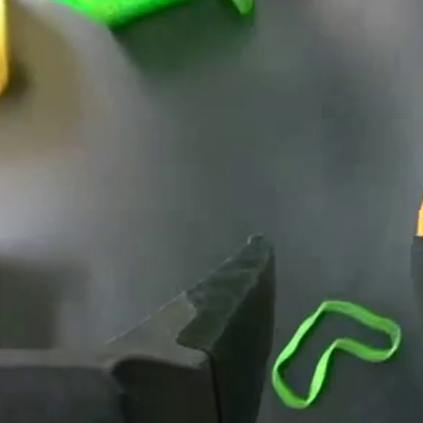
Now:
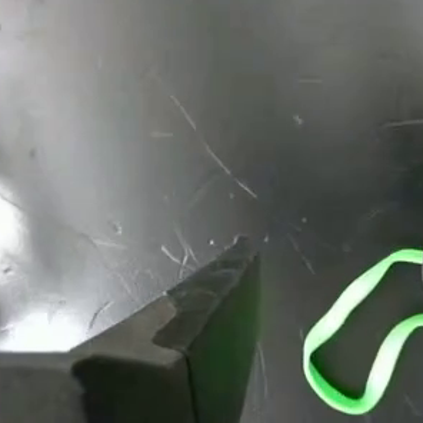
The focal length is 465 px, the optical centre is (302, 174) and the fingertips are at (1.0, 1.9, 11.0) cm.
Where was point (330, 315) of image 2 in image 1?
[290, 344]
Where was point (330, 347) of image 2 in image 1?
[288, 364]
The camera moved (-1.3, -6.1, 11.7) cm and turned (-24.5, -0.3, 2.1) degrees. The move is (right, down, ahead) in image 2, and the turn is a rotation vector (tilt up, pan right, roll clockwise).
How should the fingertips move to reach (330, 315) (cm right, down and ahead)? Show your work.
In image 1: (290, 344)
Lens distortion: small
Corrected for the turn = (290, 344) rotated by (24.5, 0.3, -2.1) degrees = (295, 138)
Disparity in y = 138 - 315 = -177 px
Pixels from centre = 138 - 174 = -36 px
Depth = (focal length * move down - pixels from centre * move ahead) / disparity = (465 * (-6.1) - (-36) * 11.7) / (-177) = (-2836.5 - (-421.2)) / (-177) = -2415.3 / (-177) = 13.6 cm
Right of the camera = (x - centre x) * depth / focal length = (330 - 302) * 13.6 / 465 = 0.8 cm
Down from the camera = (y - centre y) * depth / focal length = (315 - 174) * 13.6 / 465 = 4.1 cm
From the fingertips = (right, down, depth) - fingertips = (0.8, 4.1, 13.6) - (1.0, 1.9, 11.0) = (-0.2, 2.2, 2.6) cm
Between the fingers? no
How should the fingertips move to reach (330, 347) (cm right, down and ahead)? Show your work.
In image 1: (288, 364)
Lens distortion: small
Corrected for the turn = (288, 364) rotated by (24.5, 0.3, -2.1) degrees = (294, 156)
Disparity in y = 156 - 347 = -191 px
Pixels from centre = 156 - 174 = -18 px
Depth = (focal length * move down - pixels from centre * move ahead) / disparity = (465 * (-6.1) - (-18) * 11.7) / (-191) = (-2836.5 - (-210.6)) / (-191) = -2625.9 / (-191) = 13.7 cm
Right of the camera = (x - centre x) * depth / focal length = (330 - 302) * 13.7 / 465 = 0.8 cm
Down from the camera = (y - centre y) * depth / focal length = (347 - 174) * 13.7 / 465 = 5.1 cm
From the fingertips = (right, down, depth) - fingertips = (0.8, 5.1, 13.7) - (1.0, 1.9, 11.0) = (-0.2, 3.2, 2.7) cm
Between the fingers? no
